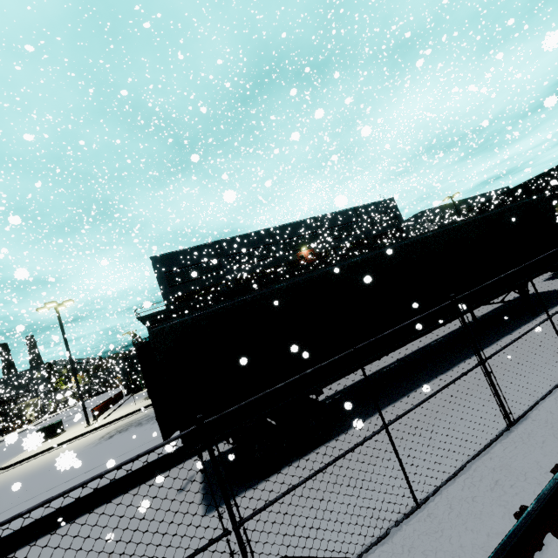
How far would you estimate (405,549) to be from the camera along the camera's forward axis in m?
2.93

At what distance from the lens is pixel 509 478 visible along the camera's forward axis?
10.7 feet

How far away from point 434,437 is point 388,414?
2144 millimetres

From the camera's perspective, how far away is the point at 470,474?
11.9ft

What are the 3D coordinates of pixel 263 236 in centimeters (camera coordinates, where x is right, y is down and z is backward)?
(-218, -604, -3988)

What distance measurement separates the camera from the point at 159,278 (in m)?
33.9

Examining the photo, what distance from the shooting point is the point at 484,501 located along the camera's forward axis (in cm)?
310

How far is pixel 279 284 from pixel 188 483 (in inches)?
222

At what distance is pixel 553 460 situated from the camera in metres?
3.25

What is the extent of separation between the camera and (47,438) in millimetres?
22250

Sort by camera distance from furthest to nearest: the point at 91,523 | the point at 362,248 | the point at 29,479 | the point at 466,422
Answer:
the point at 362,248 → the point at 29,479 → the point at 91,523 → the point at 466,422

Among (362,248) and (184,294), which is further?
(362,248)

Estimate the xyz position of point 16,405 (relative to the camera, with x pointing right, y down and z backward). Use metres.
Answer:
(-59.56, 28.74, -63.22)

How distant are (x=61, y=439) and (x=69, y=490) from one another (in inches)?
953

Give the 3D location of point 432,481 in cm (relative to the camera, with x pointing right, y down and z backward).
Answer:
(210, 277, -382)

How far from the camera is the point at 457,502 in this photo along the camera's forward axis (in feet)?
10.7

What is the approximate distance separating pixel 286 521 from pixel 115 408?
31063 mm

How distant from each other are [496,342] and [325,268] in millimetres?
6071

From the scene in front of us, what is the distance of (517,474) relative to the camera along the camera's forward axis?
10.7 feet

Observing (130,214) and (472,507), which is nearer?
(472,507)

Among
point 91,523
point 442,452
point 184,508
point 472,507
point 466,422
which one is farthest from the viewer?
point 91,523

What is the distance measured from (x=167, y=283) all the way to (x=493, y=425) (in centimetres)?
3420

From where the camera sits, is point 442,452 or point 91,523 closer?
point 442,452
